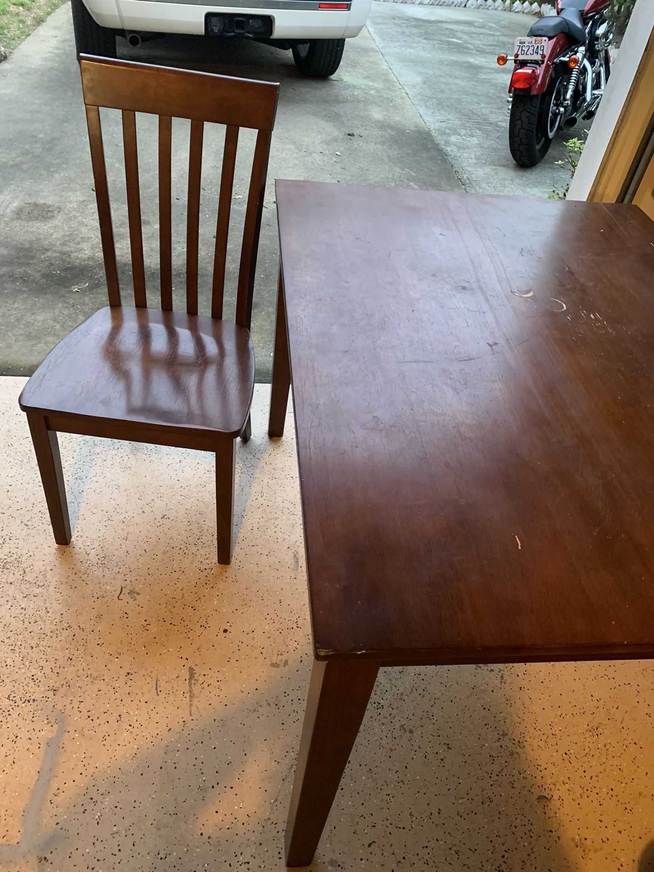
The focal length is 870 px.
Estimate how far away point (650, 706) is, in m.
1.778
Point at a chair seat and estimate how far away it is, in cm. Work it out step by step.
Pixel: (148, 372)
Edge pixels: (35, 372), (253, 372)
Size in the image = 253 - 35 = 218 px
Real size ≈ 43.7 cm
Depth = focal length · real size / size in the image = 870 · 43.7 / 218 = 174.4 cm
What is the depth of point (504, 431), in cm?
133.2
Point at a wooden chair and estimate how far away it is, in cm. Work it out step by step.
Pixel: (145, 341)
Edge pixels: (68, 543), (190, 72)
Size in the image = √((190 - 68)² + (543 - 72)²) = 487 px
Real size ≈ 96.7 cm
Depth = focal length · real size / size in the image = 870 · 96.7 / 487 = 172.7 cm
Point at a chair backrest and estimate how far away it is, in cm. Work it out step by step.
Pixel: (200, 110)
Edge pixels: (161, 68), (213, 316)
Size in the image = √((213 - 161)² + (316 - 68)²) = 253 px
Real size ≈ 50.3 cm
Depth = focal length · real size / size in the image = 870 · 50.3 / 253 = 173.0 cm
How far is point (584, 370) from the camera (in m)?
1.453
